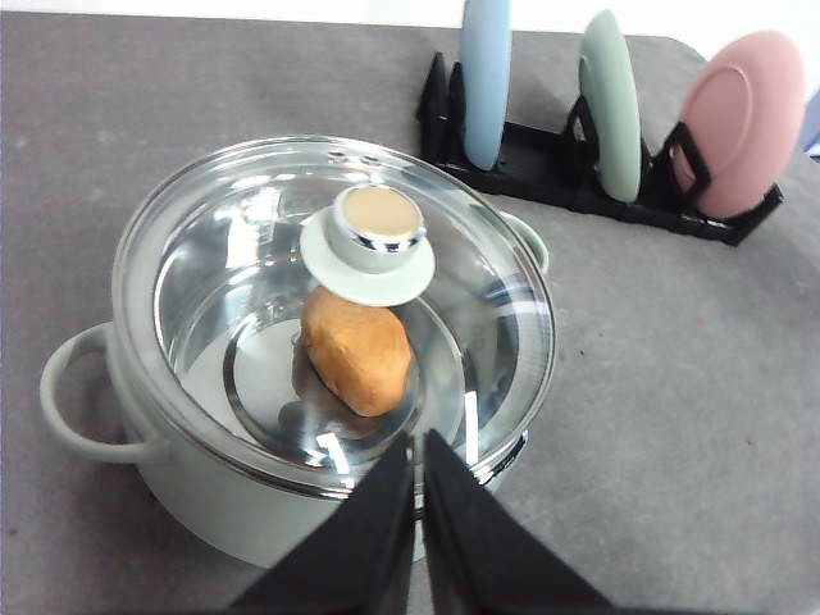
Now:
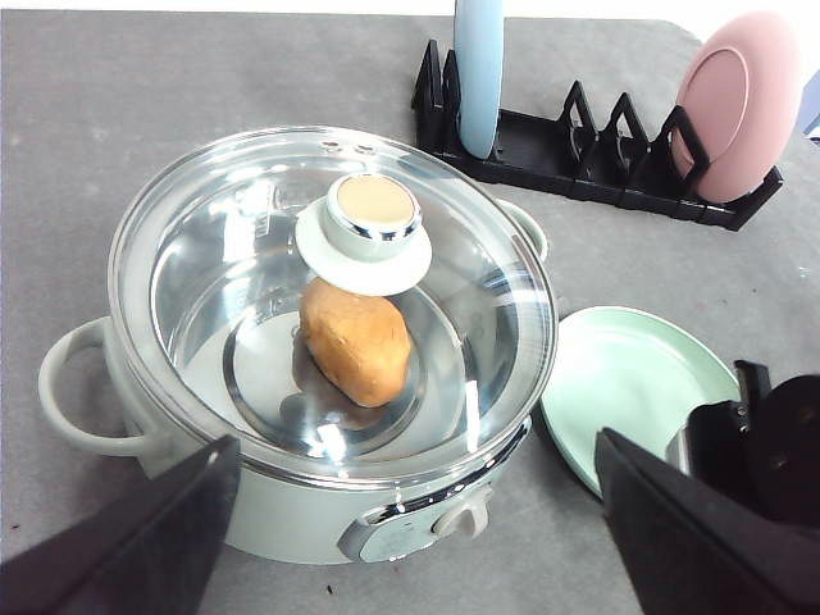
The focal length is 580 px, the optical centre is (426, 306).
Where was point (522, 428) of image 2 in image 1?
[521, 440]
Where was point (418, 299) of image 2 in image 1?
[419, 309]
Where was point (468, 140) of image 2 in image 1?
[472, 151]
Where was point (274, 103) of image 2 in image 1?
[280, 111]
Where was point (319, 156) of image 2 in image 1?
[325, 166]
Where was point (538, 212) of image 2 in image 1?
[540, 224]
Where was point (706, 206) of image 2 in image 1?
[706, 221]
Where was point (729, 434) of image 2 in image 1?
moved
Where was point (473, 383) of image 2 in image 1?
[472, 394]
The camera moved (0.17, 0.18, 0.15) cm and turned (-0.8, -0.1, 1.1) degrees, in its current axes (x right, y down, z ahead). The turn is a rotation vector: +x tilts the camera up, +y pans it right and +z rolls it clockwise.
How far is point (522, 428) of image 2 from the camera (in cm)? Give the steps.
Same point in image 1: (521, 440)
Lens distortion: small
Corrected for the turn = (521, 440) rotated by (0.8, 0.1, -1.1) degrees = (524, 430)
Shift in x = 524 - 522 = 2 px, too small to triangulate
Depth by eye ≈ 30.6 cm
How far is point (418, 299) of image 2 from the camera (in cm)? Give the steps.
Same point in image 1: (419, 309)
Lens distortion: small
Corrected for the turn = (419, 309) rotated by (0.8, 0.1, -1.1) degrees = (420, 301)
Shift in x = 420 - 418 = 2 px, too small to triangulate
Depth by eye ≈ 44.7 cm
